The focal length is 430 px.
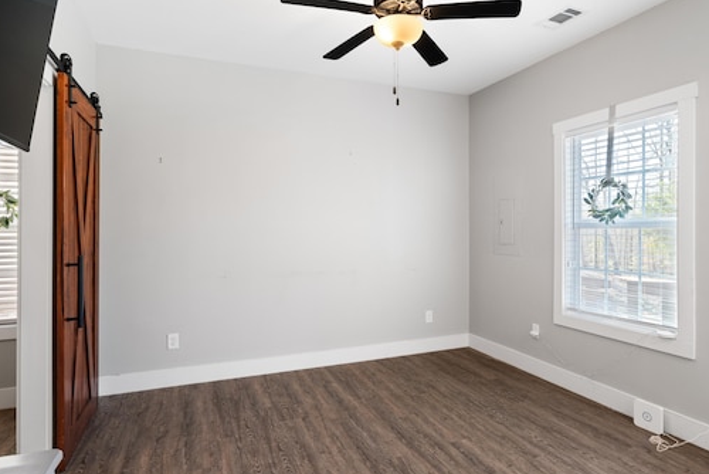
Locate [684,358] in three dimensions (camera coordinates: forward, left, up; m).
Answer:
(2.62, -2.10, -0.77)

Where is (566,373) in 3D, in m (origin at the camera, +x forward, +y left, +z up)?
(3.46, -1.77, -1.15)

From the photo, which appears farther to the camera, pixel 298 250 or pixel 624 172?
pixel 298 250

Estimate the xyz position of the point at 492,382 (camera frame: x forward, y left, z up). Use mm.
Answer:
(3632, -1207, -1270)

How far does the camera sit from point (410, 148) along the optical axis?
4549 mm

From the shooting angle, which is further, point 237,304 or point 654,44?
point 237,304

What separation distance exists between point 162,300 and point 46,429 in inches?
57.1

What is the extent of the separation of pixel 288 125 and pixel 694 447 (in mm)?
3881

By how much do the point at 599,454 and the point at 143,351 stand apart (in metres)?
3.41

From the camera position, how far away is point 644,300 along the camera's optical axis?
9.63 feet

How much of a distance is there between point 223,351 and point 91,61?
2.52 metres

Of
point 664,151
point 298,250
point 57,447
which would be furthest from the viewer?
point 298,250

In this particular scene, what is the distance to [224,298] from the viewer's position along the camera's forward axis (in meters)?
3.83

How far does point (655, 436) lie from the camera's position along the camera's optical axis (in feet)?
8.62

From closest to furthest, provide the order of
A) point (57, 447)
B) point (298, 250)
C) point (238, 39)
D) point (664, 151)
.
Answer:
1. point (57, 447)
2. point (664, 151)
3. point (238, 39)
4. point (298, 250)

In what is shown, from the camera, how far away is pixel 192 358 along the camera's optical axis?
12.2 feet

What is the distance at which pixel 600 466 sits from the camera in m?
2.30

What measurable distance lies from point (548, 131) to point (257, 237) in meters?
2.76

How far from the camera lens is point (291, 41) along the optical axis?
3.47m

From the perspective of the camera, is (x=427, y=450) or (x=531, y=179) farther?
(x=531, y=179)

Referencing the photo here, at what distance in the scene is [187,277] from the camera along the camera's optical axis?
12.2 feet

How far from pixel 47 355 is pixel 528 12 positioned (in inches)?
142

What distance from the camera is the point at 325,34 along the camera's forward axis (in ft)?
11.0
